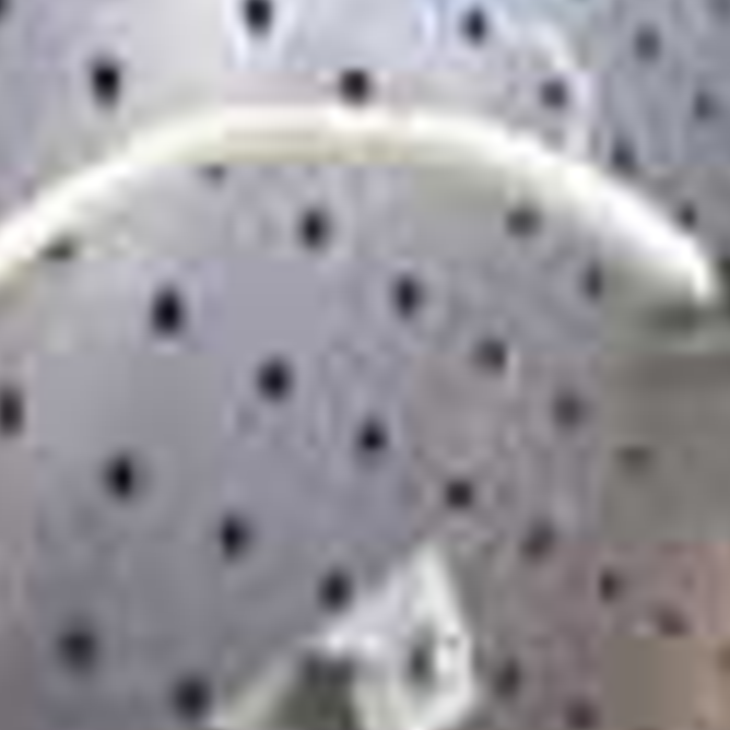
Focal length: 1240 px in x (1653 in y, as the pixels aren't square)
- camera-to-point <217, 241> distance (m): 0.240
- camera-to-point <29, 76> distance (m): 0.218
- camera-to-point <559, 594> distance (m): 0.289
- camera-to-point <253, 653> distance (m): 0.244
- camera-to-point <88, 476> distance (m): 0.225
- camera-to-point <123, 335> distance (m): 0.229
